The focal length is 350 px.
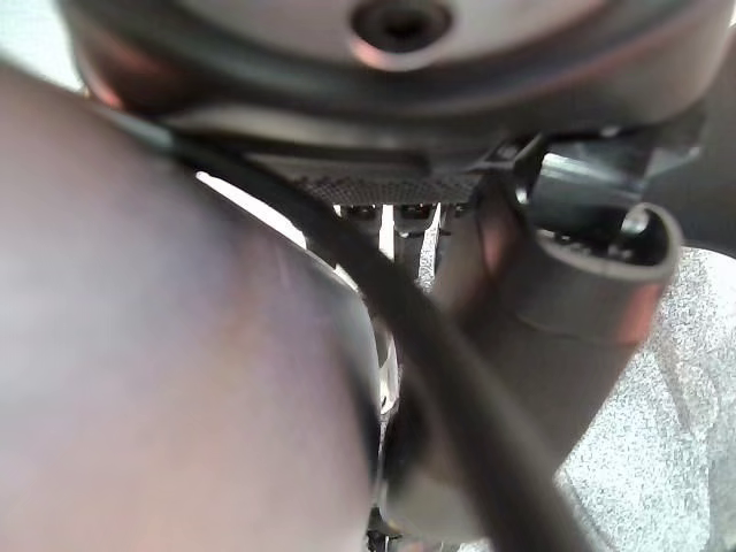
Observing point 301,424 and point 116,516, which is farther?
point 301,424

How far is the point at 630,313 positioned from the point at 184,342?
0.079m

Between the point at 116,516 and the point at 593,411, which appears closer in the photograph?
the point at 116,516

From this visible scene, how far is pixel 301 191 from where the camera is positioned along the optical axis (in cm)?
7.1

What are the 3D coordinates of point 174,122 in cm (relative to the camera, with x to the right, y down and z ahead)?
(-3.8, -3.0, 6.2)

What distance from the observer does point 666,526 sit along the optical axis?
0.494 m

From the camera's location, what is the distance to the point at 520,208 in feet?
0.205

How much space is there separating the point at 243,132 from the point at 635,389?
618 mm

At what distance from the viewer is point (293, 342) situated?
0.076 metres

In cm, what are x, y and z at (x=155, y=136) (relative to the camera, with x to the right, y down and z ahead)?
(-4.3, -2.9, 6.4)

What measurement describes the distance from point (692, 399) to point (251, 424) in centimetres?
66.8

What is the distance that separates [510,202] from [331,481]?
6.8cm

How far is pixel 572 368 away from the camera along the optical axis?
6.8 centimetres

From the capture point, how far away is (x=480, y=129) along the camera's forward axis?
0.060 meters

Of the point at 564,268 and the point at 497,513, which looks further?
the point at 564,268

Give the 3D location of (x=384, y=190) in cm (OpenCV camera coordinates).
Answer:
(-0.1, -2.3, 7.9)

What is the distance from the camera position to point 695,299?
20.70 inches

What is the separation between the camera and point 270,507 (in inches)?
2.52

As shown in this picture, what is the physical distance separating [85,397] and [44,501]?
1.4 centimetres

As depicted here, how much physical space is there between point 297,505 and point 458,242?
0.205 ft

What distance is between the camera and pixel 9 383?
0.046m
